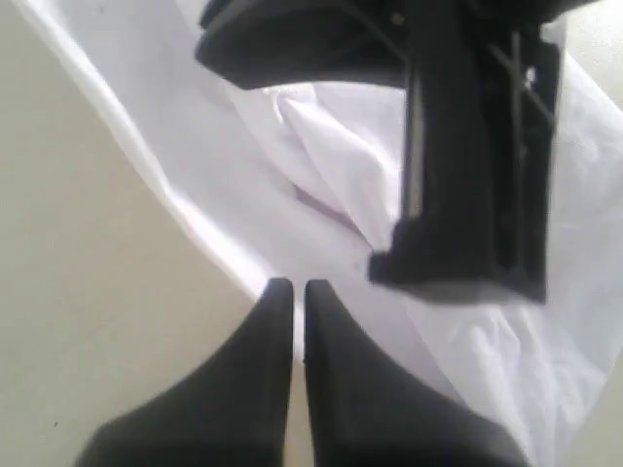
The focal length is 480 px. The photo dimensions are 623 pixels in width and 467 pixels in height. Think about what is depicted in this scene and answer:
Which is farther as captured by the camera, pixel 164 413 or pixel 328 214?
pixel 328 214

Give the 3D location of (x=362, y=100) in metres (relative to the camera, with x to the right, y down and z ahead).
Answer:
(0.026, -0.054, 0.234)

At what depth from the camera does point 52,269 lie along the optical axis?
20.3 centimetres

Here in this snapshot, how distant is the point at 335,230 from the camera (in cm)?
23.5

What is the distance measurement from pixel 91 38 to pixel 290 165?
4.36 inches

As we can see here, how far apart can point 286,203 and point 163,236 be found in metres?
0.06

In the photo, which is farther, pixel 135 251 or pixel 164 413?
pixel 135 251

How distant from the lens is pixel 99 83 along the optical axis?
0.23 metres

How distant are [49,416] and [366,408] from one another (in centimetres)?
18.1

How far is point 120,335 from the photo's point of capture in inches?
8.06

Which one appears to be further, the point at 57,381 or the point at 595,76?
the point at 595,76

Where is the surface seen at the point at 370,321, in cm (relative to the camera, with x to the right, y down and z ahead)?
(2.9, 5.3, 23.2)

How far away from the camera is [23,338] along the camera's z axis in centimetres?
19.6

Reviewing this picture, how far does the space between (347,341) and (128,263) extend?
0.506 ft

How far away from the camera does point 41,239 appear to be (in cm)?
20.5

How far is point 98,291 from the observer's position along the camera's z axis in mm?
206

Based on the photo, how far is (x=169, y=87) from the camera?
0.763ft

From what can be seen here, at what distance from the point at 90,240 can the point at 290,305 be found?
14.2cm

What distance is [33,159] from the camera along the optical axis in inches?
8.30

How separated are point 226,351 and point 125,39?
20.0 cm

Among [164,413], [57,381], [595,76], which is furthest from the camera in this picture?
[595,76]

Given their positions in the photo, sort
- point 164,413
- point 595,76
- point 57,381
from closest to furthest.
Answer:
point 164,413
point 57,381
point 595,76

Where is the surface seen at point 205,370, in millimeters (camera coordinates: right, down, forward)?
(-16, 24, 74)
